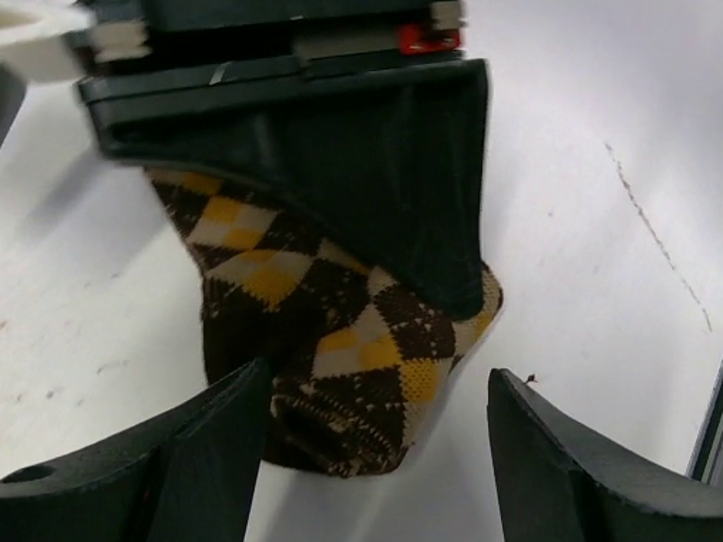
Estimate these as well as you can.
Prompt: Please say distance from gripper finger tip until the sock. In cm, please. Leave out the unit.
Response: 3.3

